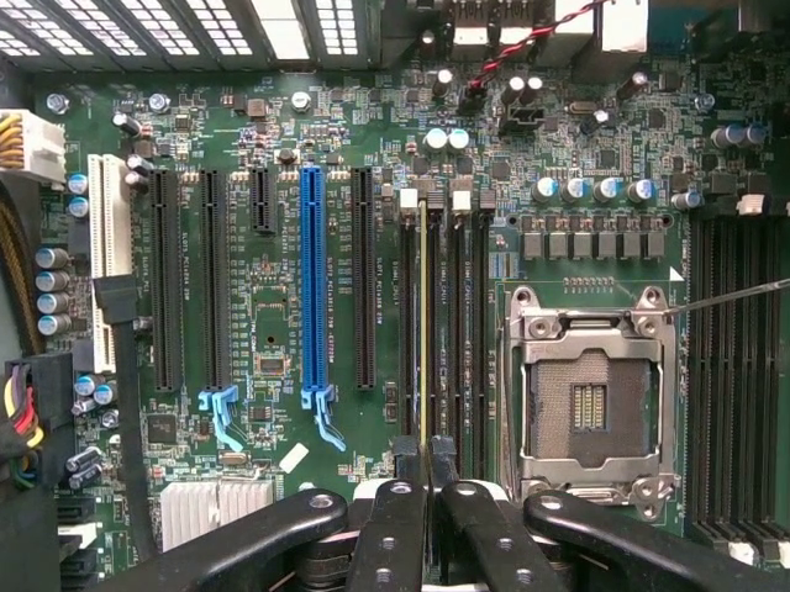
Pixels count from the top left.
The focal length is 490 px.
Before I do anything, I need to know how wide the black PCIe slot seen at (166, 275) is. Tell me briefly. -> Approximately 1.2cm.
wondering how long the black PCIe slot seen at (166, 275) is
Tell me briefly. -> Around 9.0cm, longest side.
